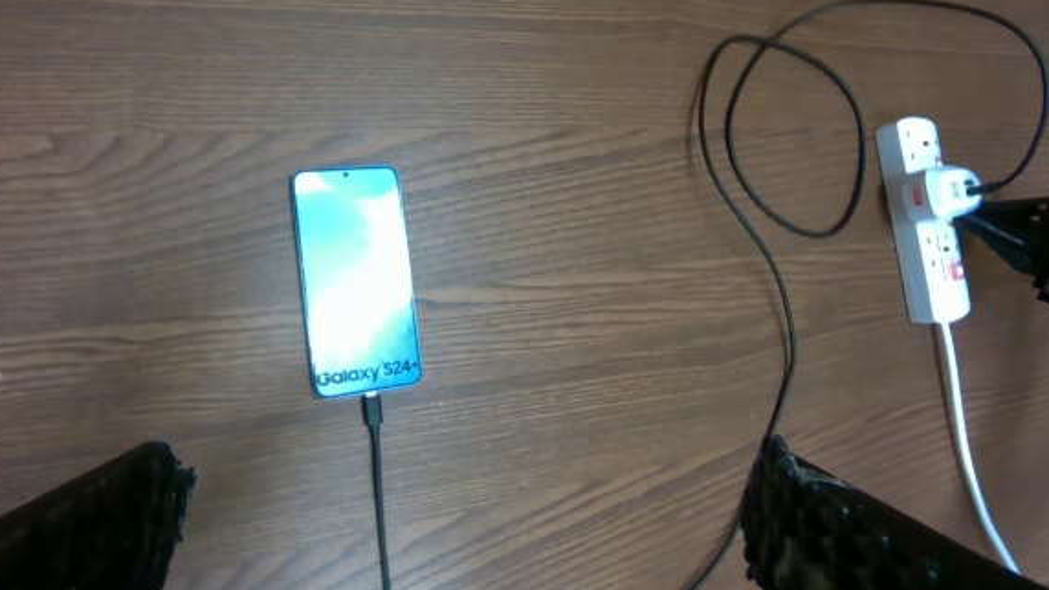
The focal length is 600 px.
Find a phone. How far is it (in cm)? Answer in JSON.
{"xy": [347, 198], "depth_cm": 41.5}
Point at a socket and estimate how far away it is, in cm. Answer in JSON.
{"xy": [934, 281], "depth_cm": 58.1}
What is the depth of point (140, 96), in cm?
38.8
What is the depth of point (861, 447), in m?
0.564
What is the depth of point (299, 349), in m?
0.405
